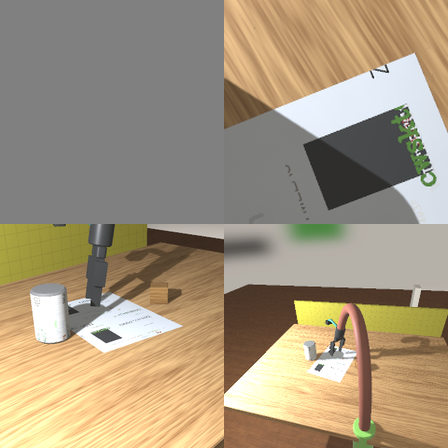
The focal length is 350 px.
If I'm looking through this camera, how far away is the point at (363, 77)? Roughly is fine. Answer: 8in
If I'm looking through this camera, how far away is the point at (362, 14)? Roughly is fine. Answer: 9in
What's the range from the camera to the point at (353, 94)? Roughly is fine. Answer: 8in
